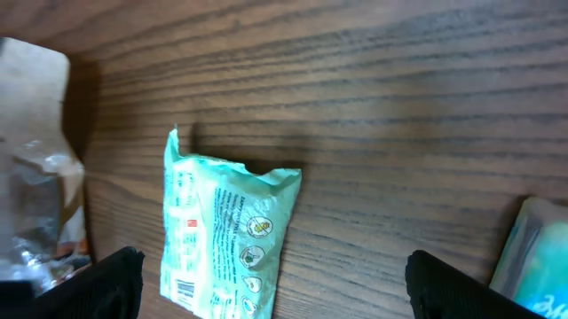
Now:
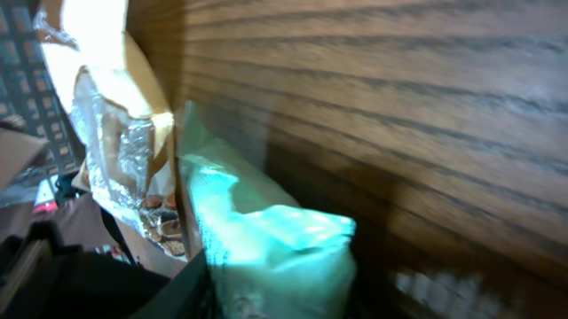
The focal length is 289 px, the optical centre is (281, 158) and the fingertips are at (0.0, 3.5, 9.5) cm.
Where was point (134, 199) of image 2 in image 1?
[44, 251]
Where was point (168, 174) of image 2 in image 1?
[79, 220]
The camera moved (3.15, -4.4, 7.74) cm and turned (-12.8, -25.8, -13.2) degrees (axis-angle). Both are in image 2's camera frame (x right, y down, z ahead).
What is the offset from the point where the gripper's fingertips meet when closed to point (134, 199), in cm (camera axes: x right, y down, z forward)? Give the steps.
In image 1: (44, 251)
Lens distortion: small
With the camera's turn undone = (44, 251) rotated by (12.8, 25.8, 13.2) degrees = (209, 141)
Disparity in x = 209 - 134 = 75 px
Pixels from centre = 209 - 281 = -72 px
Depth = (focal length * move right - pixels from centre * move ahead) / disparity = (289 * 3.15 - (-72) * 7.74) / 75 = (910.35 - (-557.28)) / 75 = 1467.63 / 75 = 19.6 cm
Right of the camera ~ -10.1 cm
Down from the camera ~ 2.9 cm
From the fingertips = (right, down, depth) - fingertips = (-10.1, 2.9, 19.6) - (0.0, 3.5, 9.5) = (-10.1, -0.6, 10.1) cm
If I closed now, would that point be between the fingertips? no
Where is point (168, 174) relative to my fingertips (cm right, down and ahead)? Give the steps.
In image 1: (79, 220)
Lens distortion: small
With the camera's turn undone = (79, 220) rotated by (12.8, 25.8, 13.2) degrees = (234, 123)
Disparity in x = 234 - 168 = 66 px
Pixels from centre = 234 - 281 = -47 px
Depth = (focal length * move right - pixels from centre * move ahead) / disparity = (289 * 3.15 - (-47) * 7.74) / 66 = (910.35 - (-363.78)) / 66 = 1274.13 / 66 = 19.3 cm
Right of the camera = (x - centre x) * depth / focal length = (168 - 281) * 19.3 / 289 = -7.5 cm
Down from the camera = (y - centre y) * depth / focal length = (174 - 158) * 19.3 / 289 = 1.1 cm
From the fingertips = (right, down, depth) - fingertips = (-7.5, 1.1, 19.3) - (0.0, 3.5, 9.5) = (-7.5, -2.4, 9.8) cm
If I closed now, would that point be between the fingertips? no
